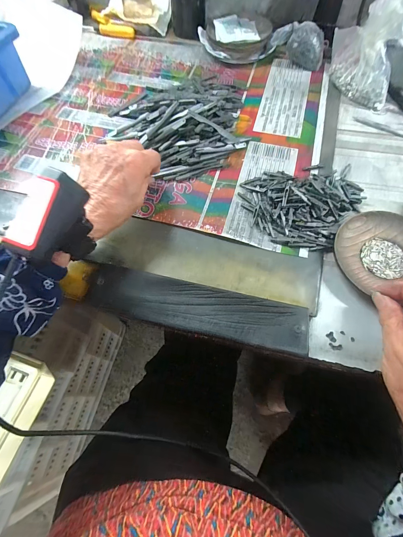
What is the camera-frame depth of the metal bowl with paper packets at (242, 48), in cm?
47.3
